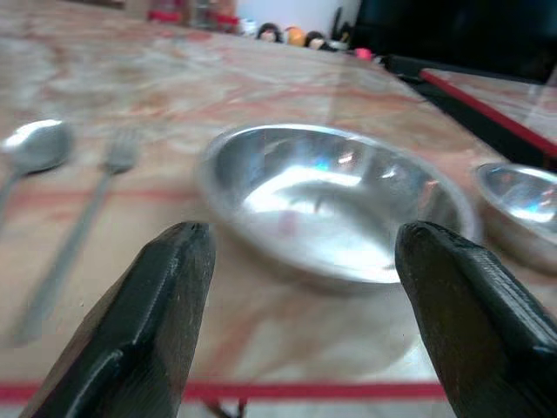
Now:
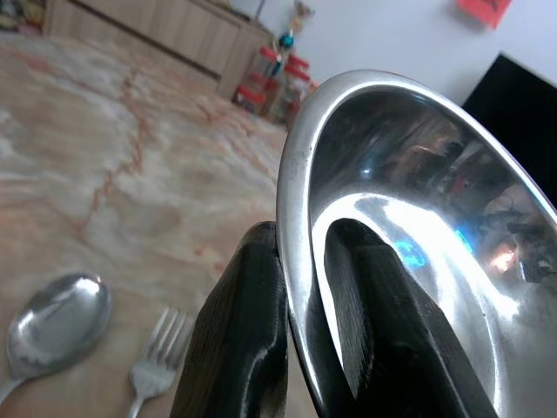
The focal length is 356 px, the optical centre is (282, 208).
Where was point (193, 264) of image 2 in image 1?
[132, 116]
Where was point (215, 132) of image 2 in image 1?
[129, 42]
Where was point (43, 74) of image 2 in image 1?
out of view
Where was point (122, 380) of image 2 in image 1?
[95, 168]
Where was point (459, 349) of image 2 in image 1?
on the gripper
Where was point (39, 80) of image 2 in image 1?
out of view
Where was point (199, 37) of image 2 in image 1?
out of view
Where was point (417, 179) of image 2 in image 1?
out of view
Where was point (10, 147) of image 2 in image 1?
out of view
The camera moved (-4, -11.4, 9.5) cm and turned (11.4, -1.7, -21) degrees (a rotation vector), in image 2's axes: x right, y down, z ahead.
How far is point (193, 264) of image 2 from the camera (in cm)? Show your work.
In image 1: (132, 116)
Lens distortion: small
Without the rotation = (132, 116) rotated by (-11.4, 1.7, 21) degrees = (178, 145)
Shift in y = 145 - 264 = -119 px
Pixels from centre = 145 - 208 = -63 px
Depth = (focal length * move down - pixels from centre * move ahead) / shift = (356 * (-11.4) - (-63) * 9.5) / (-119) = (-4058.4 - (-598.5)) / (-119) = -3459.9 / (-119) = 29.1 cm
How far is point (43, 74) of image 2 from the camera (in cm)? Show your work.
In image 1: out of view, so can't triangulate
Depth by eye: about 46.7 cm
